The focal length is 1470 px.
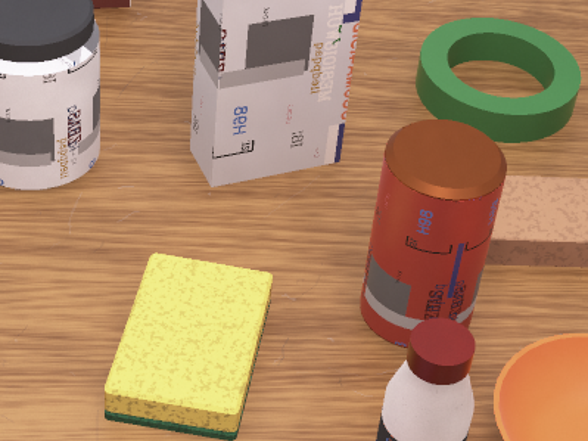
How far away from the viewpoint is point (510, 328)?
85.8cm

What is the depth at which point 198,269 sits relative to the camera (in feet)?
2.746

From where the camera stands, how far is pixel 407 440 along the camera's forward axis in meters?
0.682

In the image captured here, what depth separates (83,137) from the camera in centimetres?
89.8

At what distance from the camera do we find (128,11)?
1062 mm

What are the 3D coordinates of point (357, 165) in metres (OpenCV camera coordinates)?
(0.041, -0.035, 0.956)

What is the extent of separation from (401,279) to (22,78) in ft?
0.797

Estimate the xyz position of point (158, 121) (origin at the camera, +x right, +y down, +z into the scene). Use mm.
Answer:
(-88, -64, 972)

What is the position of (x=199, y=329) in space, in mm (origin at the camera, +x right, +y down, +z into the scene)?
(-51, 59, 802)

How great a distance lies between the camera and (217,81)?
87.3 centimetres

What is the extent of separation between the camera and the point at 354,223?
0.914m

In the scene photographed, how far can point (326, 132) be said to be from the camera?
0.934 meters

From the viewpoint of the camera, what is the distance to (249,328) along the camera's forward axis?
80.6 centimetres
